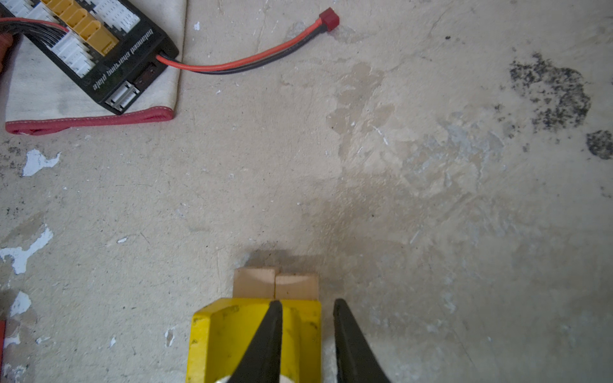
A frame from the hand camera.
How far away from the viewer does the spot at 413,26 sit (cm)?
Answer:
17.0 centimeters
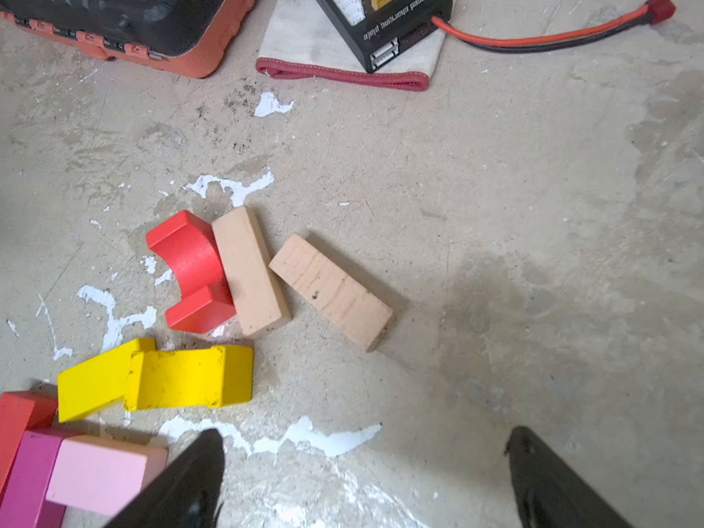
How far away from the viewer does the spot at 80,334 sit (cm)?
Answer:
23.8 centimeters
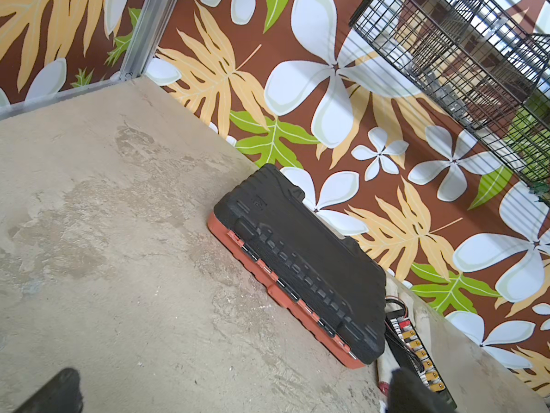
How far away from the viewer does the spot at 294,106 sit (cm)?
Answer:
62.4 centimeters
